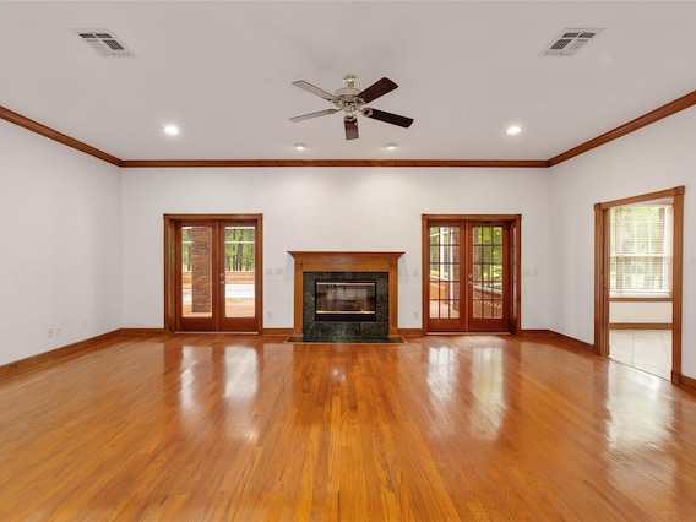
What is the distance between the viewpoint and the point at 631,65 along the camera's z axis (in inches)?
120

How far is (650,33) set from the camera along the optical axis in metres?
2.61

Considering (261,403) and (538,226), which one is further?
(538,226)

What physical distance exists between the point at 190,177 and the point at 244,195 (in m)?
1.02

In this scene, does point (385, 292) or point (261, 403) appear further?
point (385, 292)

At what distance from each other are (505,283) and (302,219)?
3.86m

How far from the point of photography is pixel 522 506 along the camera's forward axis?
1818 millimetres

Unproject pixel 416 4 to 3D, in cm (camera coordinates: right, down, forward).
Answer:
(45, -172, 228)

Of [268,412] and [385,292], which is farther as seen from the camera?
[385,292]

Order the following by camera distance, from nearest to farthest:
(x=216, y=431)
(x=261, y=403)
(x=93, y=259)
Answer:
(x=216, y=431)
(x=261, y=403)
(x=93, y=259)

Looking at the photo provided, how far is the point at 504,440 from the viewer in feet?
8.18

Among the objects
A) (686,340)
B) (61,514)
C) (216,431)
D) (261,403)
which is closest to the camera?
(61,514)

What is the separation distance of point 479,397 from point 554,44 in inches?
122

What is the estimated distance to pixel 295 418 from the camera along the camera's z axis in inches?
110

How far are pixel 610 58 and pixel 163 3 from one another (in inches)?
139

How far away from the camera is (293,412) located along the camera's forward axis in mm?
2914

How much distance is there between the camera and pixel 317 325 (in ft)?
19.6

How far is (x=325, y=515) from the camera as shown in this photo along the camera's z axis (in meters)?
1.73

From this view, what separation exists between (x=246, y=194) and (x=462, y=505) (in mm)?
5425

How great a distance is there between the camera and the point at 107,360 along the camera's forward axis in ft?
14.5

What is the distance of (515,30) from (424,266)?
389 centimetres

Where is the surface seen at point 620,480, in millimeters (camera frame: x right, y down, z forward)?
(1621, 1309, 2050)

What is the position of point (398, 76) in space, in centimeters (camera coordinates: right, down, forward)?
(47, -173, 319)
